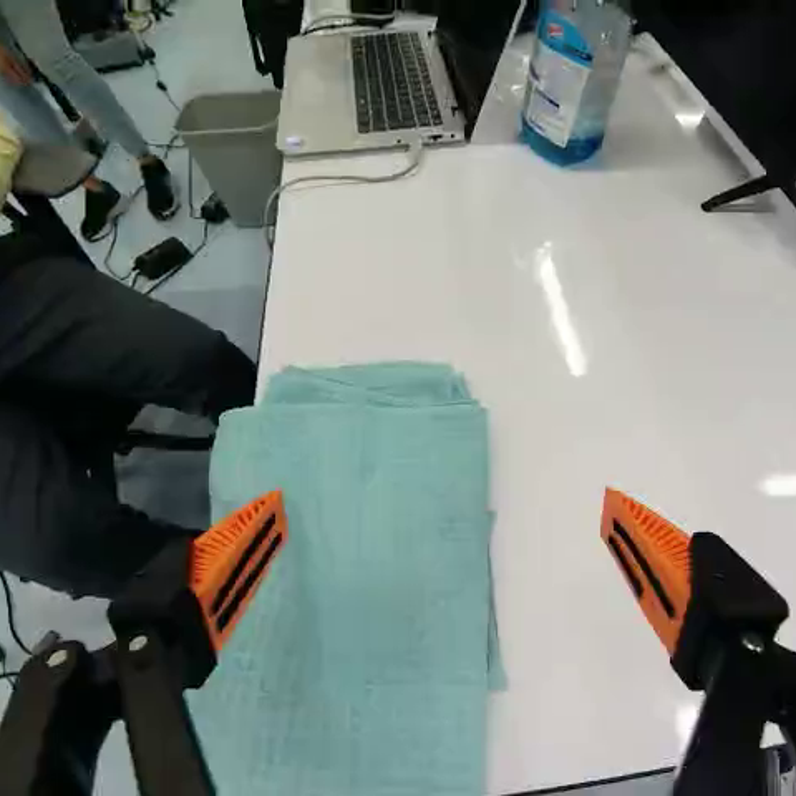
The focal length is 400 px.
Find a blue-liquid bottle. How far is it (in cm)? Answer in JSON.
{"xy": [581, 33], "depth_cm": 35.2}
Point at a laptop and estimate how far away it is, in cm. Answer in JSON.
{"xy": [372, 90], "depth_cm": 50.5}
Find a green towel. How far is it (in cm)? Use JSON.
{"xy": [345, 689], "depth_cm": 20.4}
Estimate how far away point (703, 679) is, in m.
0.107
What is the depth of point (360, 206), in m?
0.413
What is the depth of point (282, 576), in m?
0.231
